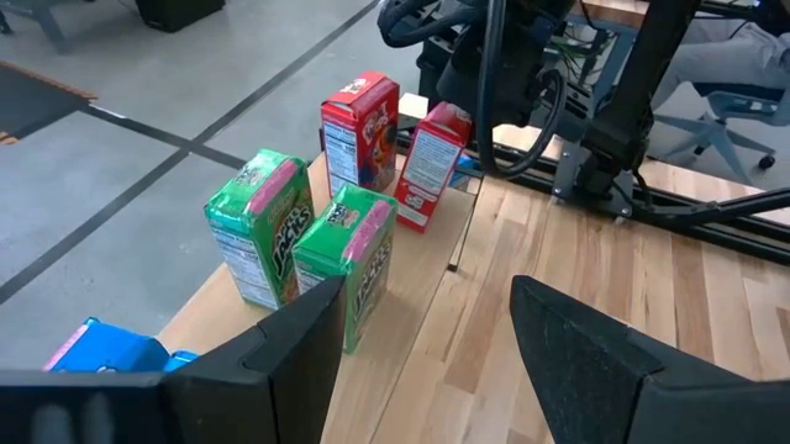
lateral correction for the green cereal box near column 259, row 210: Left
alignment offset from the tool axis to the red box near column 361, row 110: Left 43 mm / up 31 mm
tool tip to the red box near column 361, row 110 along axis: 265 mm
